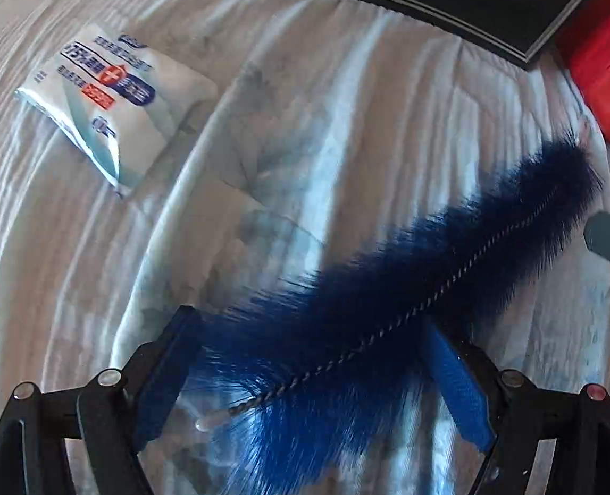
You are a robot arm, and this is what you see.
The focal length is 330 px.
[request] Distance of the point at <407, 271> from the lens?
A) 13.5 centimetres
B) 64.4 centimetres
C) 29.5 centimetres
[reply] A
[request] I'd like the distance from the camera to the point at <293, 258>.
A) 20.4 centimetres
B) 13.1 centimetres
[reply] B
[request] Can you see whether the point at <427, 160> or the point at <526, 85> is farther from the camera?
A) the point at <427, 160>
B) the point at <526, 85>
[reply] B
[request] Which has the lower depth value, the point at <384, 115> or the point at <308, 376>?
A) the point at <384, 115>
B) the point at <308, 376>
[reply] B
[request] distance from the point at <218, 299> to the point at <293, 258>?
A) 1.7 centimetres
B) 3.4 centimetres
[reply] B
